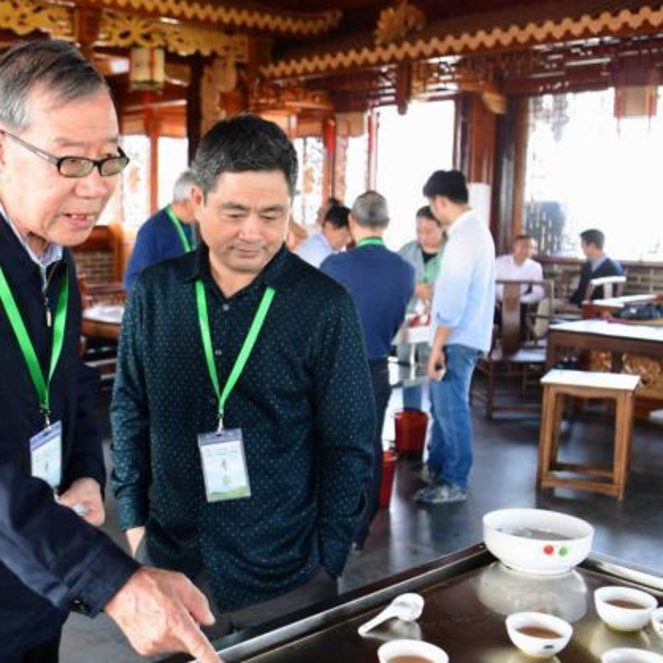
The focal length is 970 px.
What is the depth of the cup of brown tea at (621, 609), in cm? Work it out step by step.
Edge pixels: (594, 606), (657, 606)
True size across the view ≈ 10.5 cm
Apparent size = 657 - 594 = 63 px
Distance = focal length × true size / apparent size = 970 × 10.5 / 63 = 161.7 cm
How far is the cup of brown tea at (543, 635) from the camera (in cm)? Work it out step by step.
Edge pixels: (507, 633), (572, 633)
True size across the view ≈ 10.4 cm
Apparent size = 572 - 507 = 65 px
Distance = focal length × true size / apparent size = 970 × 10.4 / 65 = 155.2 cm
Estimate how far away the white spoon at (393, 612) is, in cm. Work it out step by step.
Edge pixels: (358, 627), (423, 609)
True size across the view ≈ 11.2 cm
Apparent size = √((423 - 358)² + (627 - 609)²) = 67 px
Distance = focal length × true size / apparent size = 970 × 11.2 / 67 = 162.1 cm
